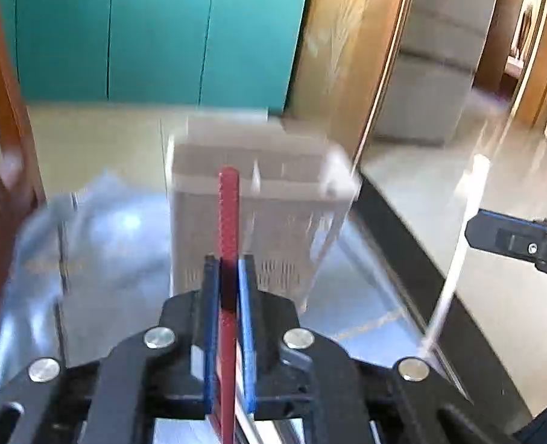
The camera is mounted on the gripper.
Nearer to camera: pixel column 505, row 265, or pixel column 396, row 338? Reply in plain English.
Looks like pixel column 396, row 338.
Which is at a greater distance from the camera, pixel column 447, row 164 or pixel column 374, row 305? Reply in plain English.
Pixel column 447, row 164 lies farther out.
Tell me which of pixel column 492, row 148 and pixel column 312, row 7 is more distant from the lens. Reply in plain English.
Probably pixel column 492, row 148.
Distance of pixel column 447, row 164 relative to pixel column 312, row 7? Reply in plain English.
Somewhere around 1.08 meters.
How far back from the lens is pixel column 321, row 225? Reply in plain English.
The depth is 0.28 meters.
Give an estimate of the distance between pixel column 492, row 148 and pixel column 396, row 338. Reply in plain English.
~2.54 meters
